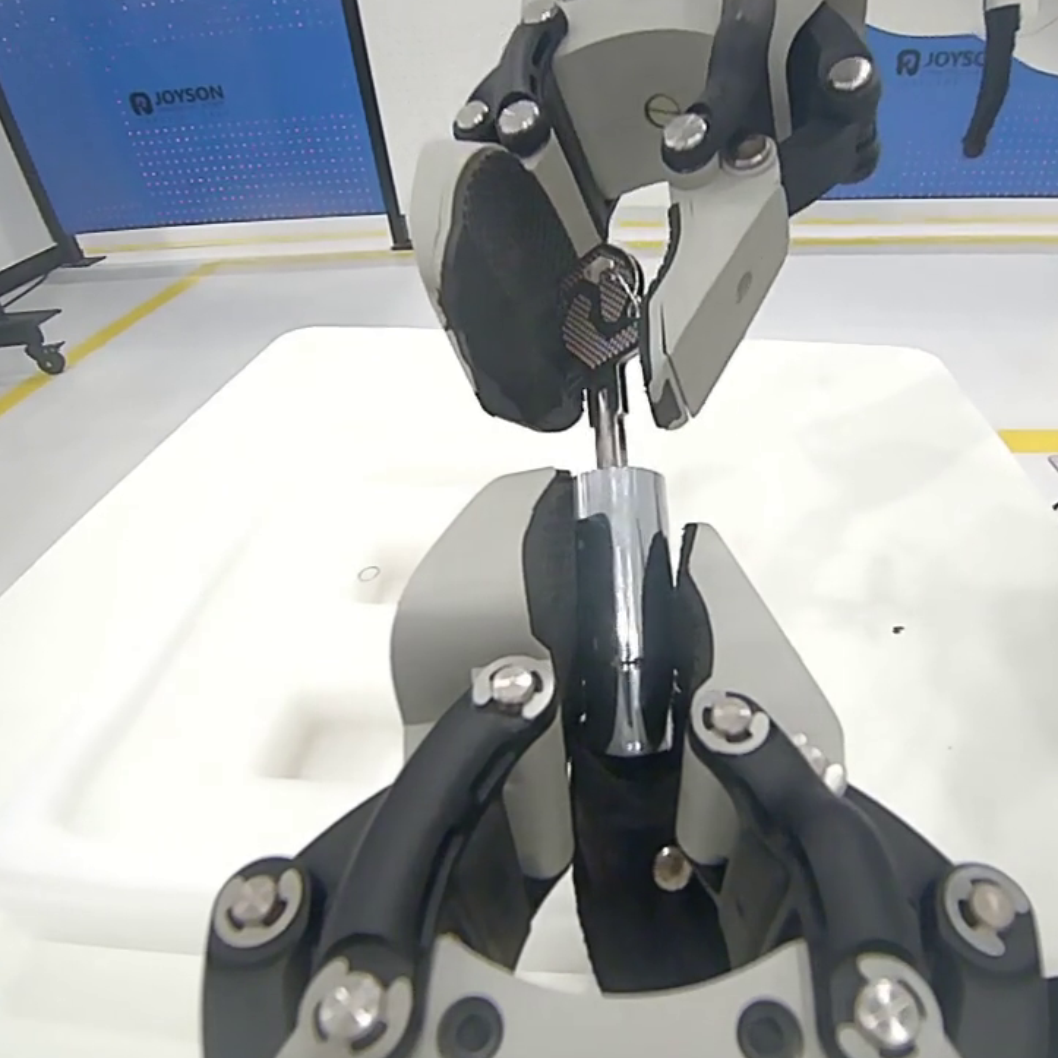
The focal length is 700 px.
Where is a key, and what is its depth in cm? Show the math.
Pixel: (605, 313)
Edges: (602, 245), (602, 368)
Apparent size = 368 - 245 = 123 px
Real size ≈ 2.4 cm
Distance = focal length * real size / apparent size = 700 * 2.4 / 123 = 13.7 cm
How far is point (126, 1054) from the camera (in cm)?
19.8
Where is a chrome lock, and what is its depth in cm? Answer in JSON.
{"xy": [618, 605], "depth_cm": 11.1}
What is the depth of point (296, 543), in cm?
34.5
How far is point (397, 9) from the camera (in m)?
2.452
